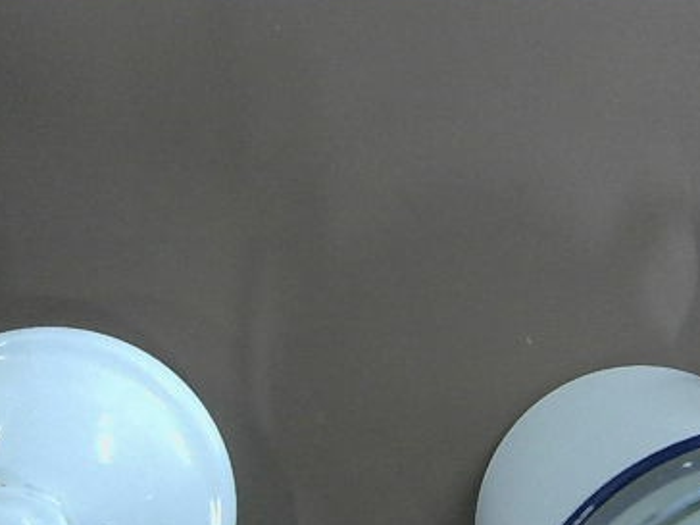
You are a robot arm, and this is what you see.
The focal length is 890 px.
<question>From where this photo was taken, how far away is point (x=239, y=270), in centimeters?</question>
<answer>27.4cm</answer>
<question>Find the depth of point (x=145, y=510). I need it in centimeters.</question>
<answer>25.6cm</answer>
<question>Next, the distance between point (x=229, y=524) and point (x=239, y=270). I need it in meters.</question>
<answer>0.075m</answer>
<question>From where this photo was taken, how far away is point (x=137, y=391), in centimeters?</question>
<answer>26.2cm</answer>
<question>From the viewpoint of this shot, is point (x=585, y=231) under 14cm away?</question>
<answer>nope</answer>
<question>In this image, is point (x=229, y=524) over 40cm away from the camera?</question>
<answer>nope</answer>
